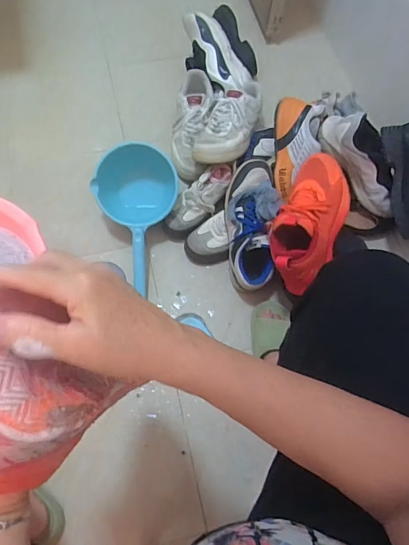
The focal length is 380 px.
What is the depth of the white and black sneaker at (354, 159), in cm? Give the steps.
Edge pixels: (325, 119), (391, 217)
Actual size parallel to the image plane: about 26.6 cm
Size in the image = sqrt((391 - 325)^2 + (217 - 119)^2) = 118 px
Depth = focal length * actual size / size in the image = 380 * 26.6 / 118 = 85.7 cm
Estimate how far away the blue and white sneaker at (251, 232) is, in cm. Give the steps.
Edge pixels: (257, 159), (245, 290)
Actual size parallel to the image plane: about 28.2 cm
Size in the image = sqrt((257 - 245)^2 + (290 - 159)^2) = 132 px
Depth = focal length * actual size / size in the image = 380 * 28.2 / 132 = 81.2 cm
